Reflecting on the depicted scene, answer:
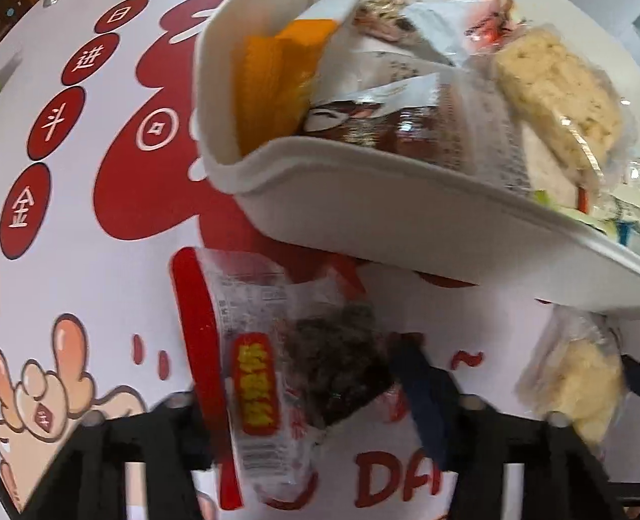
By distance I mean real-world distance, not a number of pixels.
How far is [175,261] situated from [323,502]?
132 millimetres

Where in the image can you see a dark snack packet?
(297,363)

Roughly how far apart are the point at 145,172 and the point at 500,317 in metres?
0.20

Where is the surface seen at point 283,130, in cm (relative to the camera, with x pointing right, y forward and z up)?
(-1.3, 10.1, 4.5)

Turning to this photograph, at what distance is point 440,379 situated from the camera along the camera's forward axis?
3.48 inches

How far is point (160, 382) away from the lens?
118 mm

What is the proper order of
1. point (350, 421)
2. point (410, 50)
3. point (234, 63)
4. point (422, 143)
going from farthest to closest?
point (410, 50) → point (350, 421) → point (422, 143) → point (234, 63)

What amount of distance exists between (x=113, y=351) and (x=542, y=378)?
0.23m

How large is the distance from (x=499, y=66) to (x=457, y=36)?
3.5 cm

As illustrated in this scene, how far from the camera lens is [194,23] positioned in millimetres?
170

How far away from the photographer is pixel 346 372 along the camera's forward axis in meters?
0.12

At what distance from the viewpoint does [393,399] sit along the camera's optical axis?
0.13m

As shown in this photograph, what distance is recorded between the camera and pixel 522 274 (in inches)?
4.04

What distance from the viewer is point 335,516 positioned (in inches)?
4.37

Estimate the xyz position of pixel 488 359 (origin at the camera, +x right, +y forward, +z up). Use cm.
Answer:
(8.6, 13.6, -5.1)

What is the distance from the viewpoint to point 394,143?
3.97 inches

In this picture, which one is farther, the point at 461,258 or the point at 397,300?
the point at 397,300
